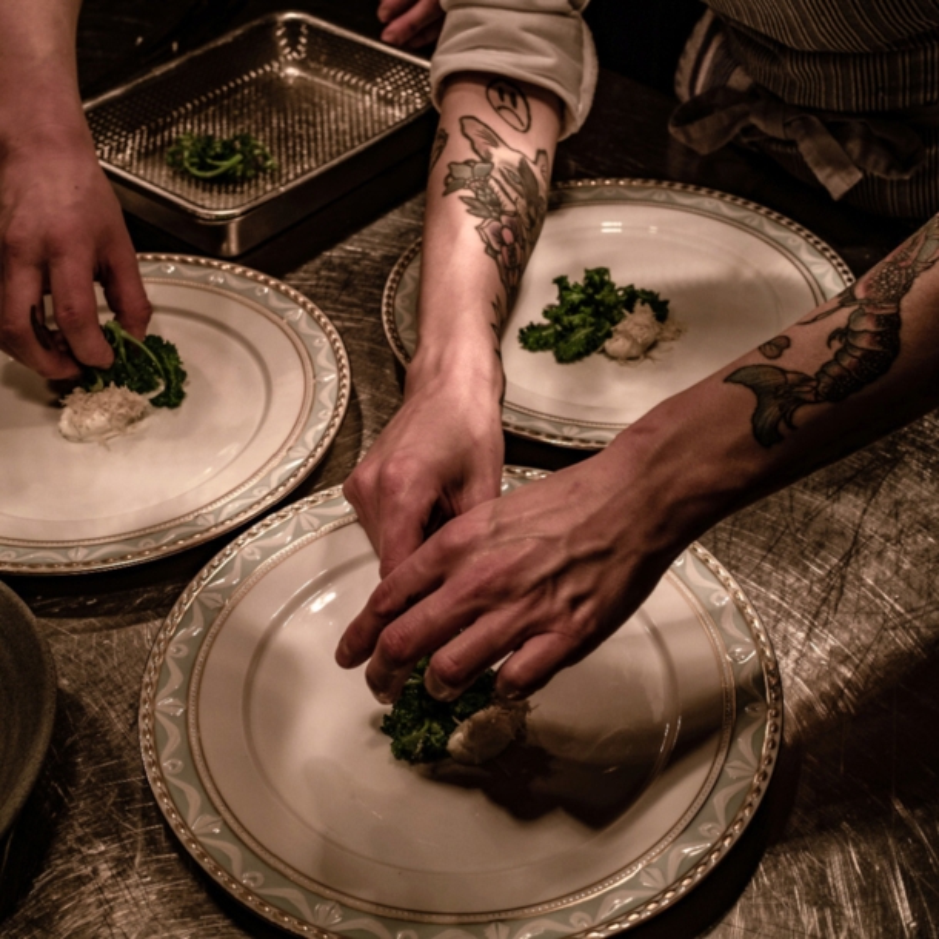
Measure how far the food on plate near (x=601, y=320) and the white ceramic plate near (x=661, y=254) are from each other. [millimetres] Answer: 94 millimetres
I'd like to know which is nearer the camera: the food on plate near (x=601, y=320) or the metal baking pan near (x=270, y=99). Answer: The food on plate
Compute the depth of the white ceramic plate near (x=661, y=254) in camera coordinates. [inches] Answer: 38.5 inches
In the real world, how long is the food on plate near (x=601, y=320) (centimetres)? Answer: 9.7 centimetres
